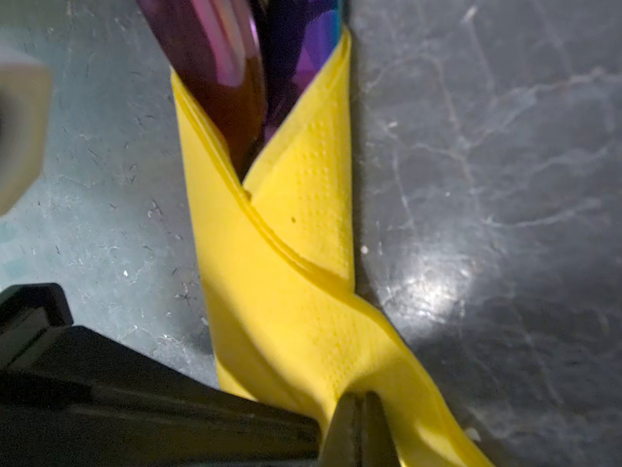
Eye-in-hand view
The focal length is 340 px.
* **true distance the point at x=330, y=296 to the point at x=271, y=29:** 2 inches
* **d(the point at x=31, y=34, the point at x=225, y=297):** 7 inches
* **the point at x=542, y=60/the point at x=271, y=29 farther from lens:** The point at x=271, y=29
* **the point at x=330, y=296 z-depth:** 3 inches
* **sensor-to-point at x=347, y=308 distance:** 3 inches
